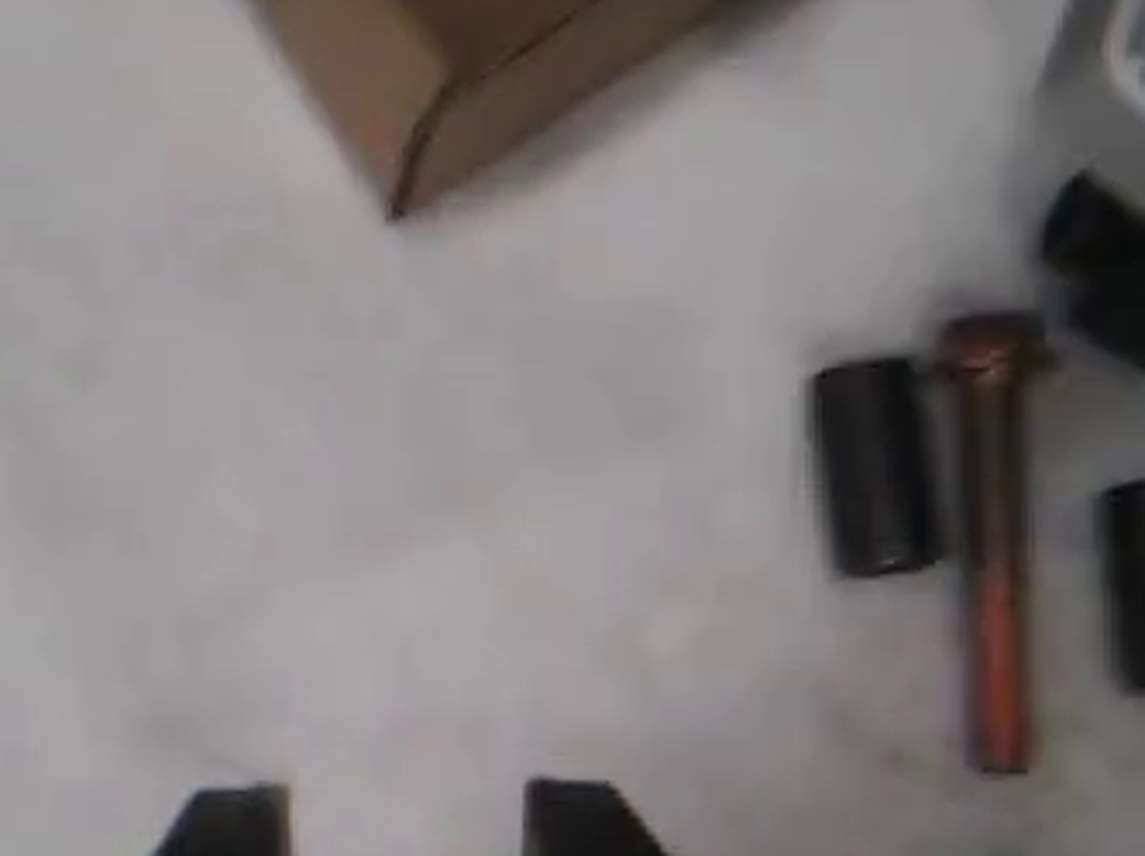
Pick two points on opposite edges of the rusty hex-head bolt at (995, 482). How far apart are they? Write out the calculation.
True size ≈ 7.6 cm
Endpoints: (995, 314), (995, 771)
Size in the image = 771 − 314 = 457 px
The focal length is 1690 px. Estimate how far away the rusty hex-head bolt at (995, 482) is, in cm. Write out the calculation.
Depth = focal length × true size / size in the image = 1690 × 7.6 / 457 = 28.1 cm
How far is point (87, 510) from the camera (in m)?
0.272
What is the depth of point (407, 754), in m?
0.270
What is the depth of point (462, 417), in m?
0.284
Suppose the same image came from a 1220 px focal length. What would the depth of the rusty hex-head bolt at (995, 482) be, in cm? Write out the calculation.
Depth = focal length × true size / size in the image = 1220 × 7.6 / 457 = 20.3 cm
